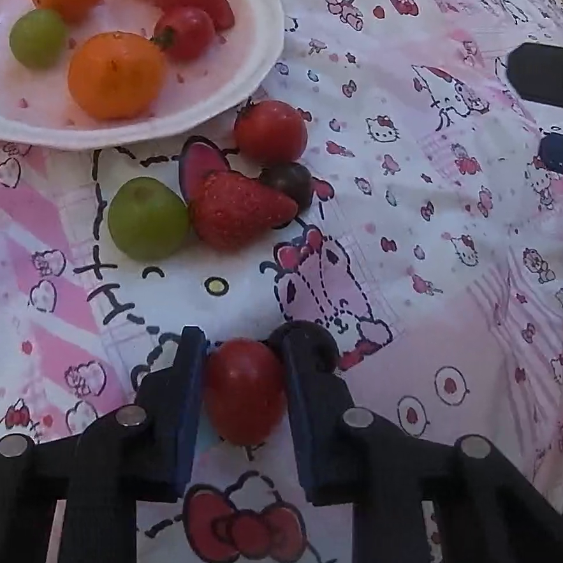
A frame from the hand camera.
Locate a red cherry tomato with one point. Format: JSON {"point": [244, 389]}
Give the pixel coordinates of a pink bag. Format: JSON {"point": null}
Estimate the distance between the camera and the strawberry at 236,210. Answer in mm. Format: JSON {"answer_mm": 144}
